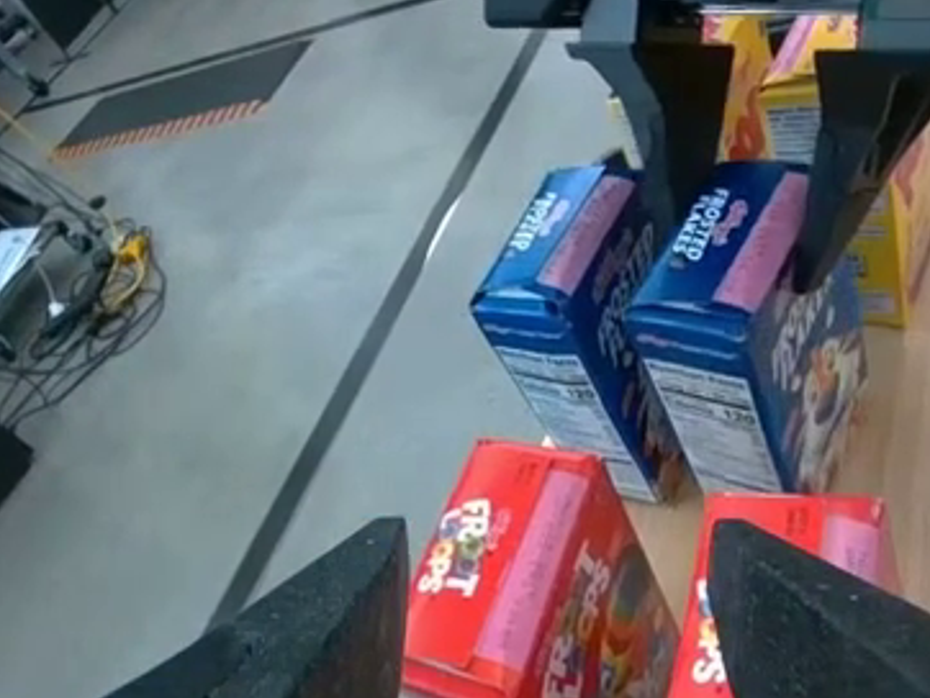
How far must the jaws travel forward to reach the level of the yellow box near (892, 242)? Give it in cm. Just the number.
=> 23
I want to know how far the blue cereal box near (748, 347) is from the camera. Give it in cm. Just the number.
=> 24
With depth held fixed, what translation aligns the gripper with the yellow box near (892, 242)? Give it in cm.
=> right 15, up 1
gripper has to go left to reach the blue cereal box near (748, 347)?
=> No
